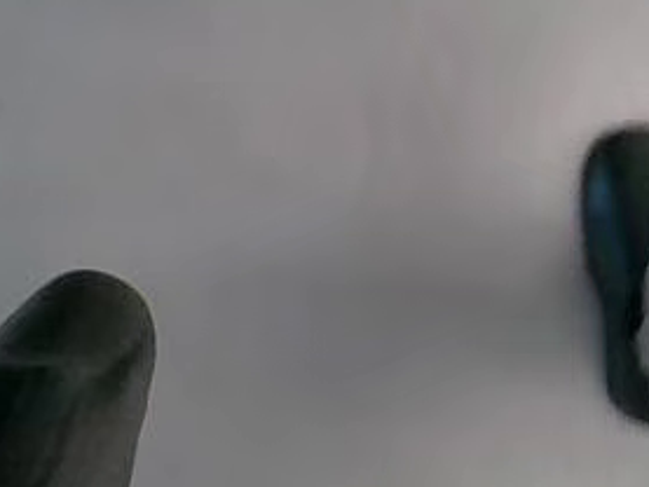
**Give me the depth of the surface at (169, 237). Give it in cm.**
60.9

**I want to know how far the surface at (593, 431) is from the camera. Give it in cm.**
60.6

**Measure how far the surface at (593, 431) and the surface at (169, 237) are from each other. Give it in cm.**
29.8

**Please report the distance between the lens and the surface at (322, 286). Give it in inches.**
23.8

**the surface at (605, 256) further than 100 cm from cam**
No.

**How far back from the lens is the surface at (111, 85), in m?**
0.605

